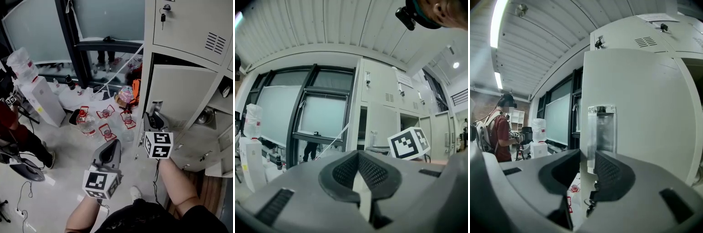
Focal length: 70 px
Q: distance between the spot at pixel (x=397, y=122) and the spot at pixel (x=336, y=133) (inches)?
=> About 36.2 inches.
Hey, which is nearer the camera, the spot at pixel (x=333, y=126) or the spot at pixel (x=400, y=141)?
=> Looks like the spot at pixel (x=400, y=141).
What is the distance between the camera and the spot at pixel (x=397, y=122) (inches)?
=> It's roughly 15.8 inches from the lens.
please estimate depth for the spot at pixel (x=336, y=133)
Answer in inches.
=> Around 43.3 inches.
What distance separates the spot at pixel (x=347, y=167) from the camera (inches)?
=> The spot at pixel (x=347, y=167) sits about 3.0 inches away.
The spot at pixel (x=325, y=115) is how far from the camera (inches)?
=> Its depth is about 45.5 inches.
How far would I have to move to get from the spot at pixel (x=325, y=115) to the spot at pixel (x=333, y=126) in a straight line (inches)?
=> Somewhere around 9.8 inches.
